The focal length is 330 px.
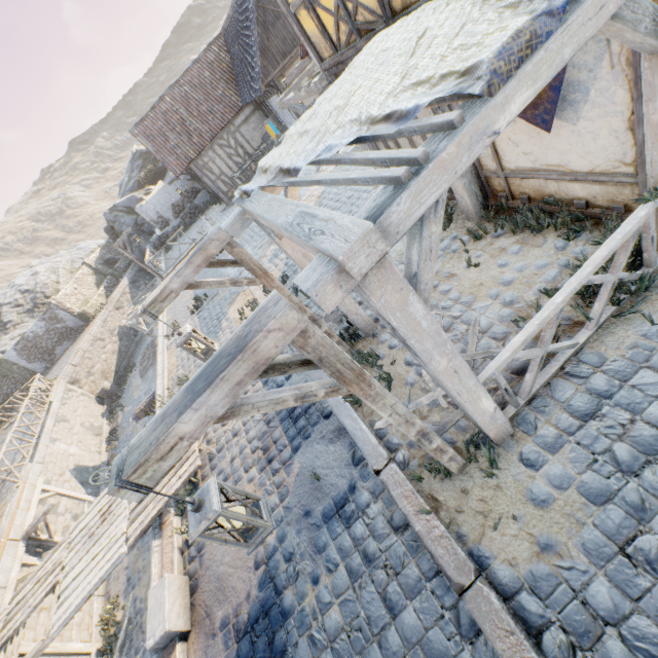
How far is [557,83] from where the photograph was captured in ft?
10.4

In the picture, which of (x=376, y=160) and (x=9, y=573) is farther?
(x=9, y=573)

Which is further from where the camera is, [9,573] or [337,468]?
[9,573]

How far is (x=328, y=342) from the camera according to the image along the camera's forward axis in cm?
214

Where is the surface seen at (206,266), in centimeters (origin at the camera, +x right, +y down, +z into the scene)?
(-159, -80, 426)

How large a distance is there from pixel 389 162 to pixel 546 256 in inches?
140

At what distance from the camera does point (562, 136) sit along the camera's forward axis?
3.85 meters

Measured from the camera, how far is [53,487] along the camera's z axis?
1395 cm

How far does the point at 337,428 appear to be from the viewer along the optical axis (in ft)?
16.6

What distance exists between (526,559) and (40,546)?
15791mm

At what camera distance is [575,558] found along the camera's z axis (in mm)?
2725

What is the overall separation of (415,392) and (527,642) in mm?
2558

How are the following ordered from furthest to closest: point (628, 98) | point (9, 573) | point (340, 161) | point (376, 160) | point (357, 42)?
point (9, 573), point (357, 42), point (628, 98), point (340, 161), point (376, 160)

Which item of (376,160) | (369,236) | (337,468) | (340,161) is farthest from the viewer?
(337,468)

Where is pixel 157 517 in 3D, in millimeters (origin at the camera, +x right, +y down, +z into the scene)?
(-3386, 3732, 6508)

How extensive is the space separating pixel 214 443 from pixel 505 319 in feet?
19.3

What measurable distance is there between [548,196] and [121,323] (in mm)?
30801

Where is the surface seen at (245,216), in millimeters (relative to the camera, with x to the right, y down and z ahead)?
(-1049, -1409, 4117)

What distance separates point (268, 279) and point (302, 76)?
733 centimetres

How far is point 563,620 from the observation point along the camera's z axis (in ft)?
8.45

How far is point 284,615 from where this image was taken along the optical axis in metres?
3.94

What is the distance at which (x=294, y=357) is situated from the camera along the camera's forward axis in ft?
7.15

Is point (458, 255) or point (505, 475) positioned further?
point (458, 255)
